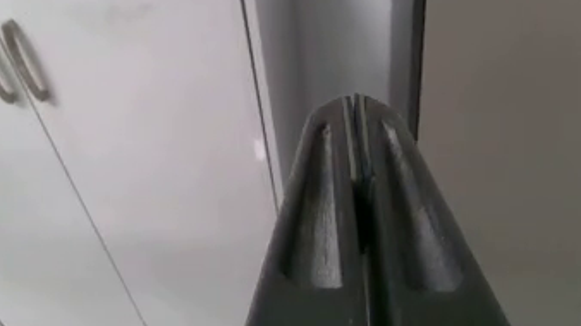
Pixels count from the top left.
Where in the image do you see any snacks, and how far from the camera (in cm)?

I can't see the snacks here.

